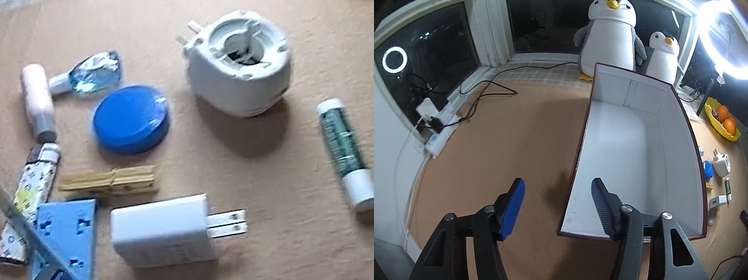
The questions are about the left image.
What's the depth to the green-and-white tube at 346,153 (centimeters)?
around 23.7 centimeters

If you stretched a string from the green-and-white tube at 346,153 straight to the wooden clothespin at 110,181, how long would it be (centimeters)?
around 13.7 centimeters

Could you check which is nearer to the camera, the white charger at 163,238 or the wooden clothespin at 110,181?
the white charger

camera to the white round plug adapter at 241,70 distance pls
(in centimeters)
around 24.0 centimeters

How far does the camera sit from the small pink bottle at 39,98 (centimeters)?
around 28.4 centimeters

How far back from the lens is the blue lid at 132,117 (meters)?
around 0.268 meters

